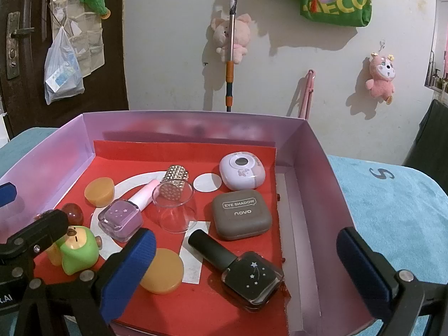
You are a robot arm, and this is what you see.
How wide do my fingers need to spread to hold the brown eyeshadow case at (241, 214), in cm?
4.9 cm

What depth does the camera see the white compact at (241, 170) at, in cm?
22.3 cm

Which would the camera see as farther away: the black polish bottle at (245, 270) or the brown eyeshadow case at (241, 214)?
The brown eyeshadow case

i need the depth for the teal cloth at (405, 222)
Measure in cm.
20.0 cm

